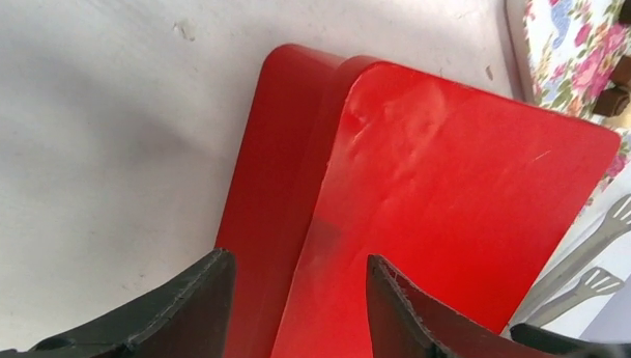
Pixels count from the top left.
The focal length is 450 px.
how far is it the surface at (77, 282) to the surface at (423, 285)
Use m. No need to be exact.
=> ~0.15 m
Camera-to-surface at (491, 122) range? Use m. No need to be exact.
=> ~0.18 m
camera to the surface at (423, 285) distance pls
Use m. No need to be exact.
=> ~0.21 m
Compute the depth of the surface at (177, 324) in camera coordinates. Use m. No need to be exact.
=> ~0.09 m
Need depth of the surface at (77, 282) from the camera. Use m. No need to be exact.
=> ~0.18 m
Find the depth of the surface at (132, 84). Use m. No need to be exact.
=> ~0.16 m
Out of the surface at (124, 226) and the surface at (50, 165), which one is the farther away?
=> the surface at (124, 226)
